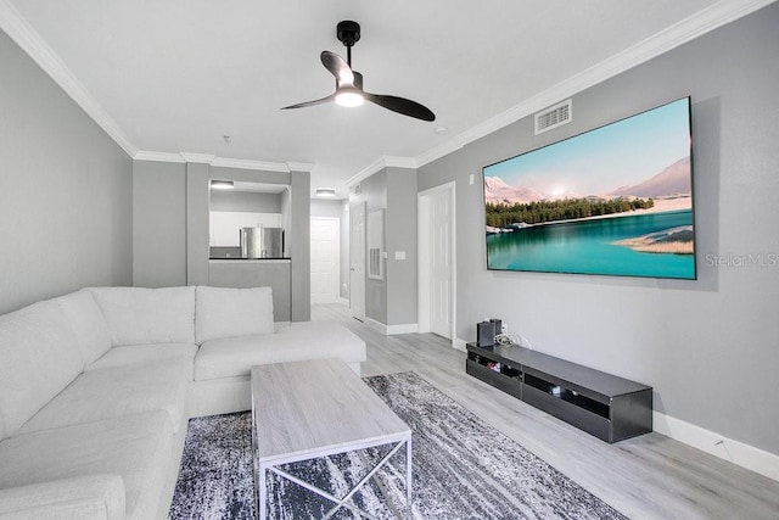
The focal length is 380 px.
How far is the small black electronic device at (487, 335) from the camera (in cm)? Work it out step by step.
Edge pixels: (485, 321), (485, 347)
Actual size: about 25.4 cm
Apparent size = 347 - 321 = 26 px
Distance from the camera = focal length * actual size / apparent size = 380 * 25.4 / 26 = 371.2 cm
